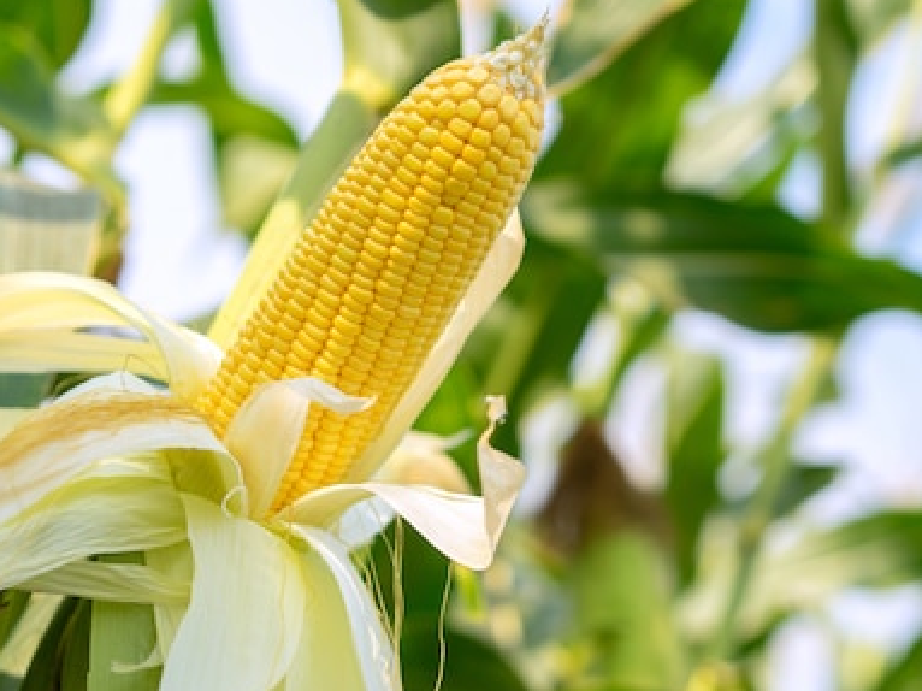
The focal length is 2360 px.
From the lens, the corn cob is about 75 cm away.
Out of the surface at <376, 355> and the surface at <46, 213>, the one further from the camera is the surface at <46, 213>.
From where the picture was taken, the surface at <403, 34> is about 86 cm away.
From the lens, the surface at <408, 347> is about 77 cm away.
